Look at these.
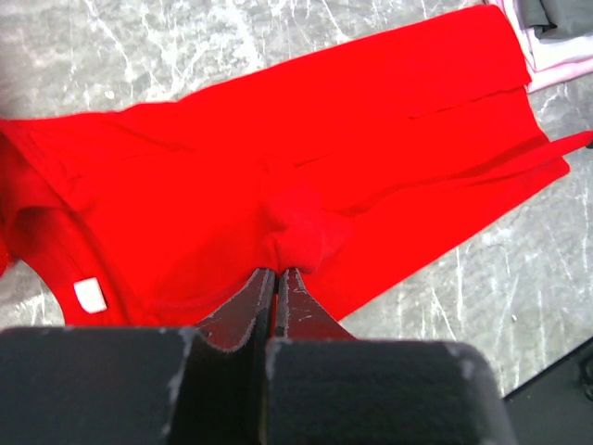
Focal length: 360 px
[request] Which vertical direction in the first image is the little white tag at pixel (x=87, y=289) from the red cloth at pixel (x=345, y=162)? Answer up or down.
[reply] Down.
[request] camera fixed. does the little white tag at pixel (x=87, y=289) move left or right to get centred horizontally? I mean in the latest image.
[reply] Right.
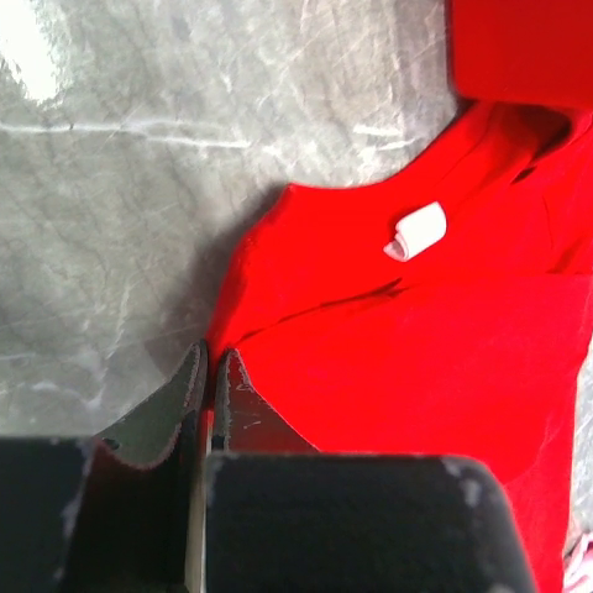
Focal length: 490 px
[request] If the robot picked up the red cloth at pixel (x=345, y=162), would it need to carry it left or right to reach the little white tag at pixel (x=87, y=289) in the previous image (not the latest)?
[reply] Left.
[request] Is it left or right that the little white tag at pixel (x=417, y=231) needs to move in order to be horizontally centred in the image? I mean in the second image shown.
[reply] Left.
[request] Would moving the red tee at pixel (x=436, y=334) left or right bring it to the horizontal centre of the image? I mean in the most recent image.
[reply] Left.
